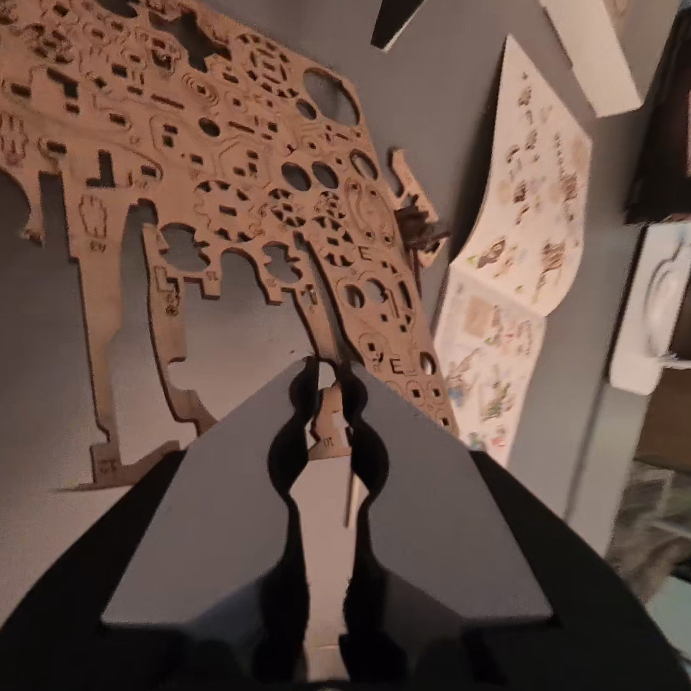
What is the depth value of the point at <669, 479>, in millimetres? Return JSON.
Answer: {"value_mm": 3494}
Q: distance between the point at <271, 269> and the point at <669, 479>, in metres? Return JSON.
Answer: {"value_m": 4.294}
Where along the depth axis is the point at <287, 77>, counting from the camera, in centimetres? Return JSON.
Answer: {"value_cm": 20.1}
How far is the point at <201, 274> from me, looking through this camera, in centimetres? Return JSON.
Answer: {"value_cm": 14.3}
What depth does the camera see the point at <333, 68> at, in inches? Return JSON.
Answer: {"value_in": 9.4}
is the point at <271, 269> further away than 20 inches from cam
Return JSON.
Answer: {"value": false}
